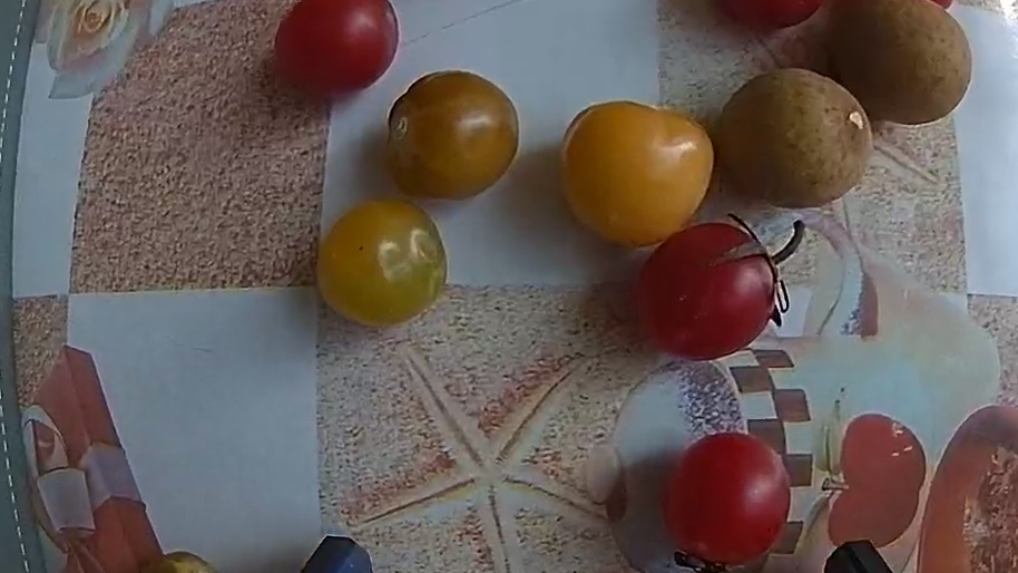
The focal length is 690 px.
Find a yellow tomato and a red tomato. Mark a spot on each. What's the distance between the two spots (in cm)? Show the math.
Yellow tomato: at (633, 162), depth ~ 10.1 cm
Red tomato: at (336, 36), depth ~ 10.4 cm
Offset in the image plane ~ 5.7 cm
Depth offset = 10.4 - 10.1 = 0.3 cm
Distance = sqrt(offset in the image plane**2 + depth offset**2) = sqrt(5.7**2 + 0.3**2) = 5.7 cm
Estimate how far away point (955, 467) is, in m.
0.124
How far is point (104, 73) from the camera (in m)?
0.119
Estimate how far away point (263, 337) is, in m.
0.121
